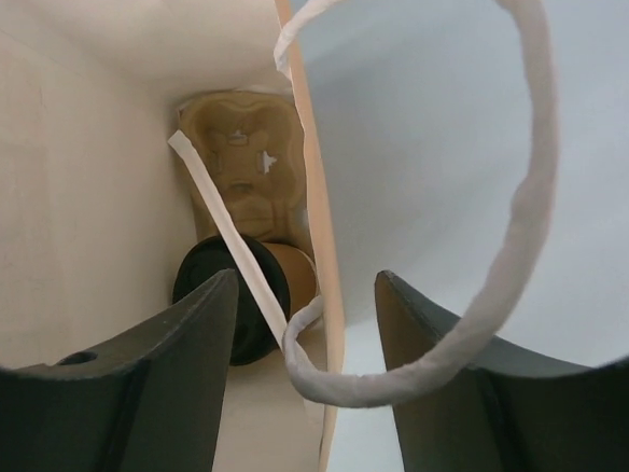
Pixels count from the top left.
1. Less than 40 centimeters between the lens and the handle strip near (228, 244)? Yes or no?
Yes
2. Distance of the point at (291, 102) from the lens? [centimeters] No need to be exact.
Roughly 37 centimeters from the viewpoint.
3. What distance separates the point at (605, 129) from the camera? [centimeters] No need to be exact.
38 centimeters.
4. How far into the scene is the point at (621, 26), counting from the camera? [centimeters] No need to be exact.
Looks like 38 centimeters.
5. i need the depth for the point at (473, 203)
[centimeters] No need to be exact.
Roughly 39 centimeters.
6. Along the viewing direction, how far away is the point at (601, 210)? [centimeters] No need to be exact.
Roughly 38 centimeters.
